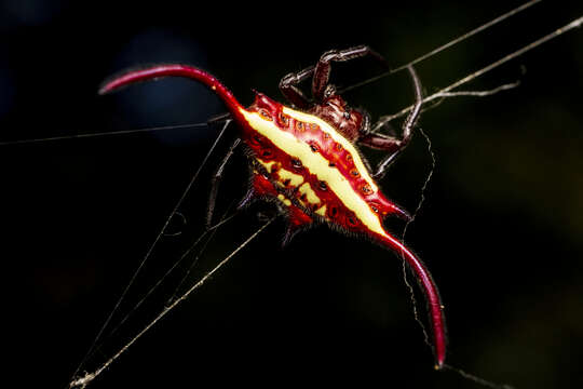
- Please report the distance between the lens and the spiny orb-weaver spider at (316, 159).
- I'd estimate 1.1 inches.
